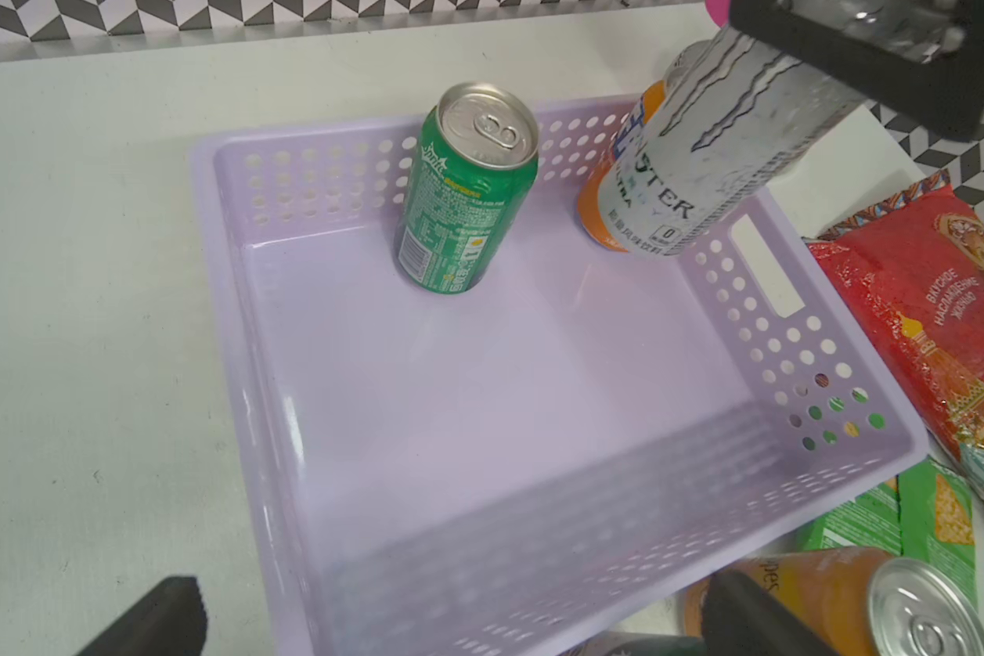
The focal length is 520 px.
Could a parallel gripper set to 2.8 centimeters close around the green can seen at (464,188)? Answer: No
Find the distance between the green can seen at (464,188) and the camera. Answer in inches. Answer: It's roughly 10.4 inches from the lens.
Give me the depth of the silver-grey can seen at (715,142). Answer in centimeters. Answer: Roughly 22.1 centimeters.
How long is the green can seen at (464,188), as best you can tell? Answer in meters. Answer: About 0.123 meters, I think.
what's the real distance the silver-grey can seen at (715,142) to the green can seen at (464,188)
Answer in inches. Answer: 4.3 inches
